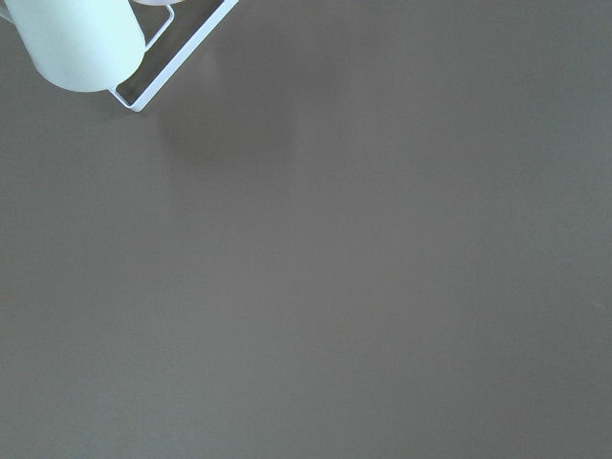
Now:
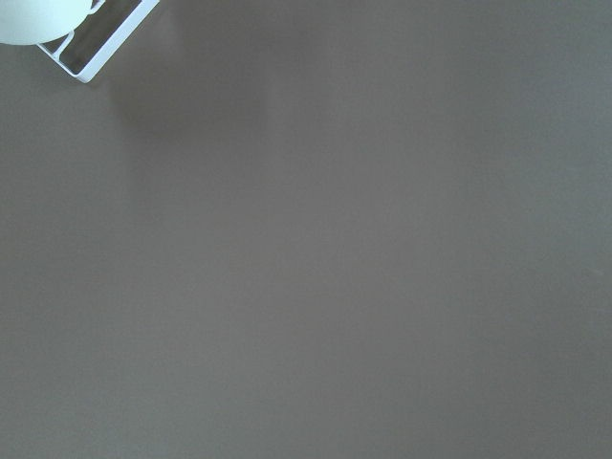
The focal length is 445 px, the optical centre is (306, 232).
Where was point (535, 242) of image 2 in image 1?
[538, 273]
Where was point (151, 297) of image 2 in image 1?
[187, 303]
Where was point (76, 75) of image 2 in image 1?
[130, 106]
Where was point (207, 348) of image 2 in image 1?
[233, 350]
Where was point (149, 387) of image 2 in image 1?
[182, 381]
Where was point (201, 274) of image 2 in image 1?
[230, 285]
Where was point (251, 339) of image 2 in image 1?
[271, 346]
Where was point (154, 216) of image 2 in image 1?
[192, 232]
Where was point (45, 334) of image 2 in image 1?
[96, 328]
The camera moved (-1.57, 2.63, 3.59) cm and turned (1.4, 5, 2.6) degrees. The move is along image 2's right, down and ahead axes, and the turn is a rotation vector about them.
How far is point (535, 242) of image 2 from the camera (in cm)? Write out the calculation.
Same point in image 1: (538, 273)
Lens distortion: small
Corrected for the turn = (538, 273) rotated by (-1.4, -5, -2.6) degrees = (493, 273)
Disparity in x = 493 - 535 = -42 px
Pixels from centre = 493 - 306 = 187 px
Depth = (focal length * move right - pixels from centre * move ahead) / disparity = (445 * (-1.57) - 187 * 3.59) / (-42) = (-698.65 - 671.33) / (-42) = -1369.98 / (-42) = 32.6 cm
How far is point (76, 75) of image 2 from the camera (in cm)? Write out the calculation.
Same point in image 1: (130, 106)
Lens distortion: small
Corrected for the turn = (130, 106) rotated by (-1.4, -5, -2.6) degrees = (79, 122)
Disparity in y = 122 - 75 = 47 px
Pixels from centre = 122 - 232 = -110 px
Depth = (focal length * move down - pixels from centre * move ahead) / disparity = (445 * 2.63 - (-110) * 3.59) / 47 = (1170.35 - (-394.9)) / 47 = 1565.25 / 47 = 33.3 cm
